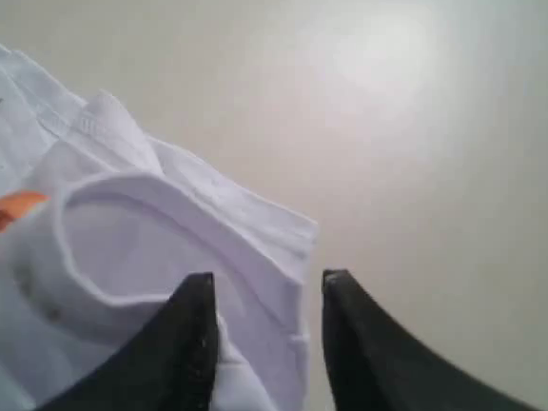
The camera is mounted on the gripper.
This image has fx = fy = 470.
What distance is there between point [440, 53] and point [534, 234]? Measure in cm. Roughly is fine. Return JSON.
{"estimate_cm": 16}
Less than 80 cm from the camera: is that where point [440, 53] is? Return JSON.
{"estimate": true}
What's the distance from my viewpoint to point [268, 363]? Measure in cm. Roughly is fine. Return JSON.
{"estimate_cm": 24}
